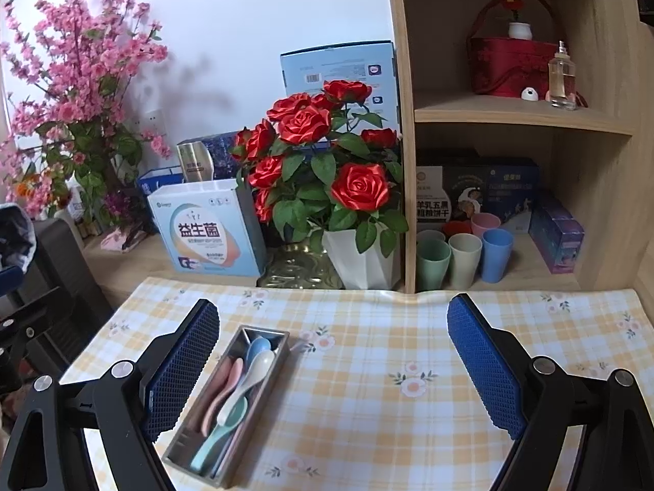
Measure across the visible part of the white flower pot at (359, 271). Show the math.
Actual size: about 12.3 cm
Edge pixels: (330, 259), (394, 260)
Size in the image = sqrt((394 - 330)^2 + (260 - 259)^2) = 64 px
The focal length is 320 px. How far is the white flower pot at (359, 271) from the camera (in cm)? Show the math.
Distance = focal length * actual size / size in the image = 320 * 12.3 / 64 = 61.5 cm
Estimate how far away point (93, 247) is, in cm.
103.4
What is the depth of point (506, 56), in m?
0.518
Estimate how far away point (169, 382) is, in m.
0.074
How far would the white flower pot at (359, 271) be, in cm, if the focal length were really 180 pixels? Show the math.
Distance = focal length * actual size / size in the image = 180 * 12.3 / 64 = 34.6 cm
